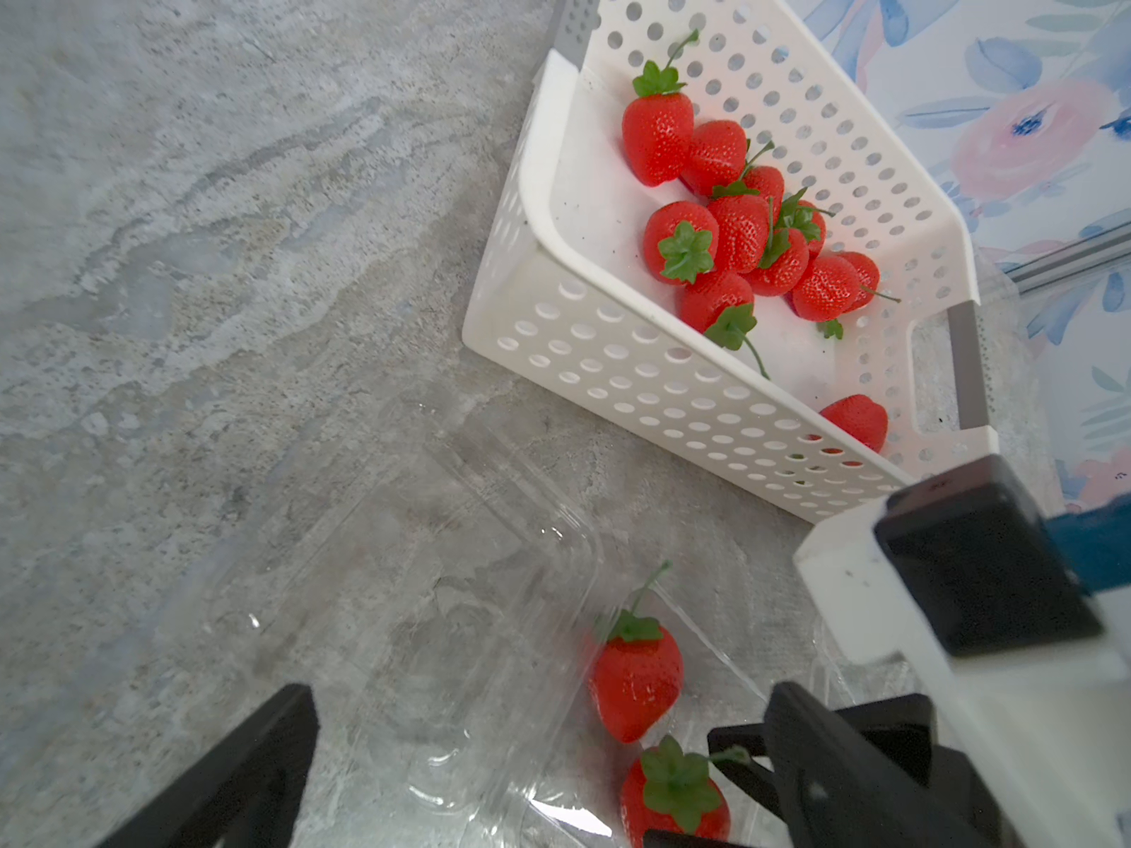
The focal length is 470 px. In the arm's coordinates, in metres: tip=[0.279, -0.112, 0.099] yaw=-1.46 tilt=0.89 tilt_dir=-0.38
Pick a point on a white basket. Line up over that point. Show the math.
White basket: at (570, 316)
Spot straight below the gripper: (420, 649)
Offset right in the image ≈ 0.023 m
Offset up in the image ≈ 0.097 m
Image right, in the arm's axes = (cos(yaw), sin(yaw)) = (cos(-1.46), sin(-1.46)) = (0.111, -0.994)
Image up, in the arm's axes = (-sin(yaw), cos(yaw)) = (0.994, 0.111)
Move = offset right · image right + offset up · image up = 0.023 · (0.111, -0.994) + 0.097 · (0.994, 0.111) = (0.099, -0.012) m
Goal = tip + move = (0.279, -0.112) + (0.099, -0.012) = (0.378, -0.124) m
Distance to move = √(0.099² + (-0.012)²) = 0.100 m
Already lined up (within 0.02 m)? 0.100 ≥ 0.02, so no
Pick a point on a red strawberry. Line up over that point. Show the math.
Red strawberry: at (853, 413)
Spot straight below the gripper: (420, 649)
Offset right in the image ≈ 0.257 m
Offset up in the image ≈ 0.115 m
Image right, in the arm's axes = (cos(yaw), sin(yaw)) = (cos(-1.46), sin(-1.46)) = (0.111, -0.994)
Image up, in the arm's axes = (-sin(yaw), cos(yaw)) = (0.994, 0.111)
Move = offset right · image right + offset up · image up = 0.257 · (0.111, -0.994) + 0.115 · (0.994, 0.111) = (0.143, -0.243) m
Goal = tip + move = (0.279, -0.112) + (0.143, -0.243) = (0.422, -0.355) m
Distance to move = √(0.143² + (-0.243)²) = 0.282 m
Already lined up (within 0.02 m)? 0.282 ≥ 0.02, so no
